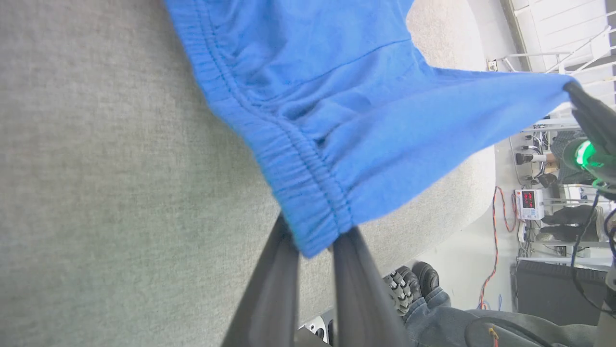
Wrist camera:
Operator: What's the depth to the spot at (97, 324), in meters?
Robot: Maybe 0.103 meters.
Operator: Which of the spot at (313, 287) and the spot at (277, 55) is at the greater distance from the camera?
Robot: The spot at (313, 287), I'd say.
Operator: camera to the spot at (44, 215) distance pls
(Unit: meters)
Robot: I'd estimate 0.090 meters.
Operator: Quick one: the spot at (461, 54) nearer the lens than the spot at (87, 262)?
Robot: no
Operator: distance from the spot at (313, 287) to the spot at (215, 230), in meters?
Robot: Approximately 0.093 meters.
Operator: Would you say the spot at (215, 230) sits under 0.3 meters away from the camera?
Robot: yes
